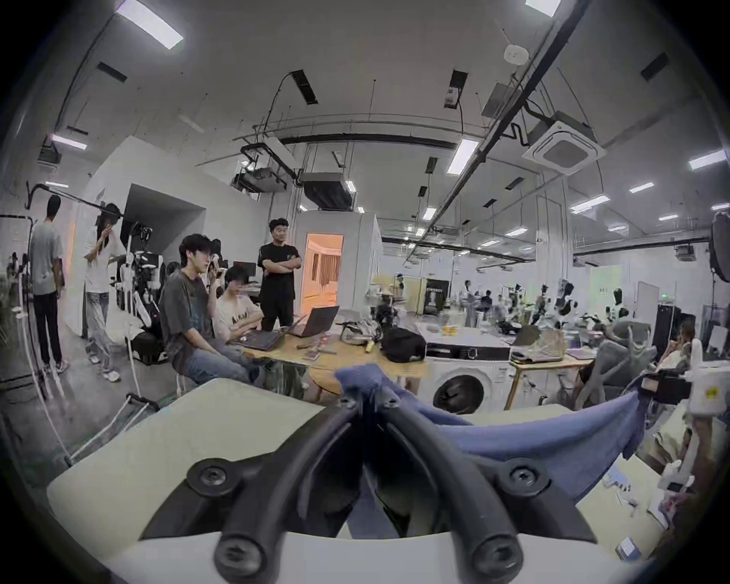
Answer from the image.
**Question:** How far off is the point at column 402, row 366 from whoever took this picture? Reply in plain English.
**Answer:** Relative to the camera, the point at column 402, row 366 sits at a depth of 109.7 centimeters.

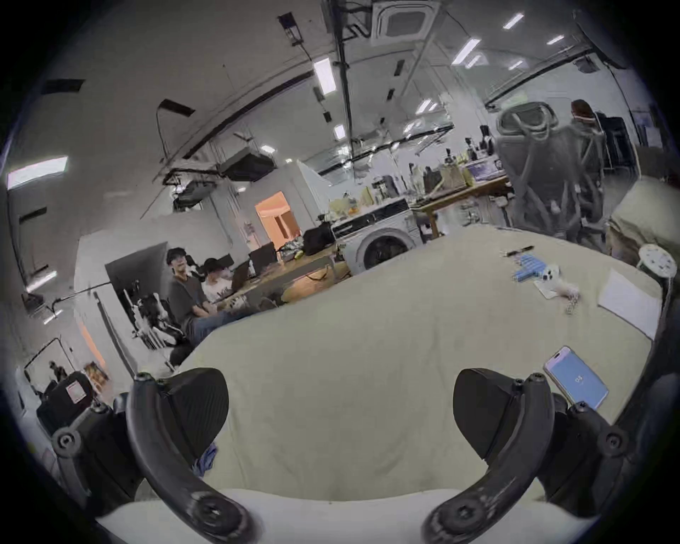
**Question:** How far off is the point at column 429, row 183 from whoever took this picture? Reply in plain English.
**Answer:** Relative to the camera, the point at column 429, row 183 sits at a depth of 153.0 centimeters.

